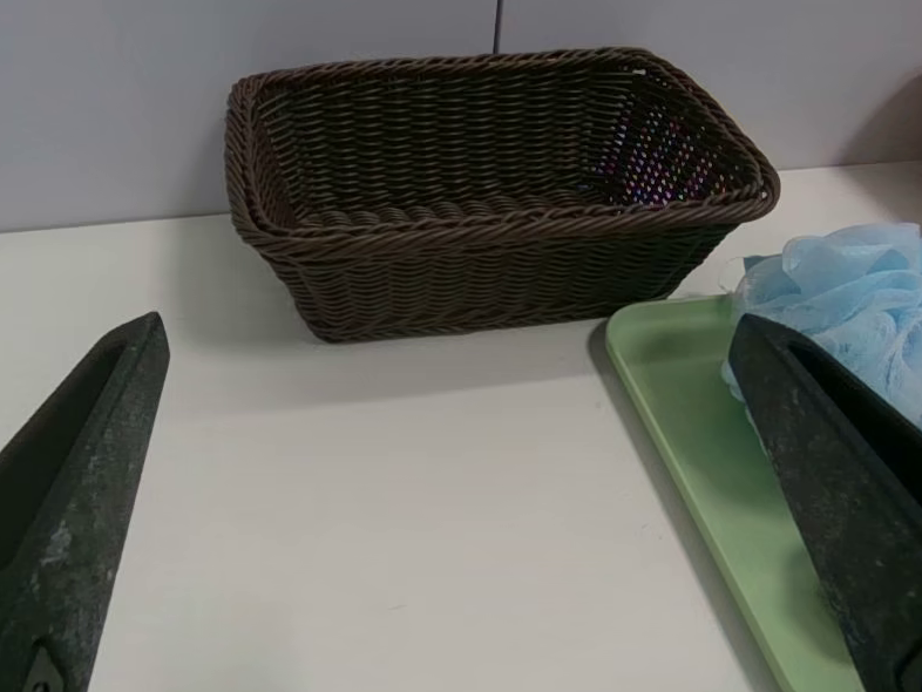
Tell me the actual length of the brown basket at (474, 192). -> ~11.4 inches
